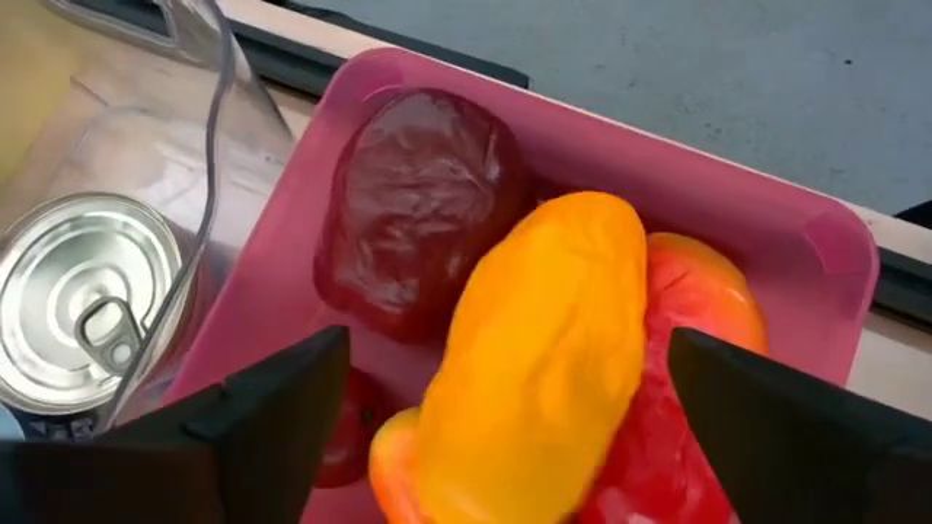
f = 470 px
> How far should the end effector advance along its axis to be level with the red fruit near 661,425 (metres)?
0.022 m.
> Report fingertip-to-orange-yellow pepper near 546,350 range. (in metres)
0.017 m.
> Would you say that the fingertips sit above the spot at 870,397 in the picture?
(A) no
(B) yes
(B)
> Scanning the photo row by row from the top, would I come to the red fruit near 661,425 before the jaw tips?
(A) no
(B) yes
(A)
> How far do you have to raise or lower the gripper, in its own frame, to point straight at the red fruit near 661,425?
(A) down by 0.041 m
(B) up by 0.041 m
(A)
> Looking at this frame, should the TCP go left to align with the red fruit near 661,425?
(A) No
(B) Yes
(A)
